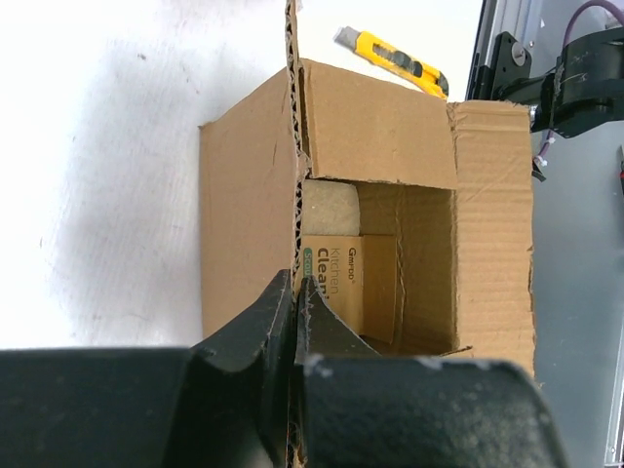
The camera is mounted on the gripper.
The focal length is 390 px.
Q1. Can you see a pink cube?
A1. no

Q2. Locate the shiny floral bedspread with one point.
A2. shiny floral bedspread not found

Q3. Point to a knife, then give the depth in inches.
A3. (x=390, y=58), 14.5in

